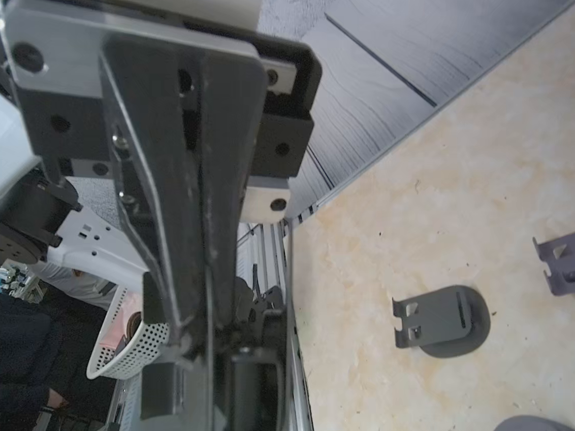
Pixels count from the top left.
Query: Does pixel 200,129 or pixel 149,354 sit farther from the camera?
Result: pixel 149,354
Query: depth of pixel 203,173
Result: about 9.0 cm
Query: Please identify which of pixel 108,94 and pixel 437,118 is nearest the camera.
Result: pixel 108,94
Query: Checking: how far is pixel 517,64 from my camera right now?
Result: about 52.5 cm
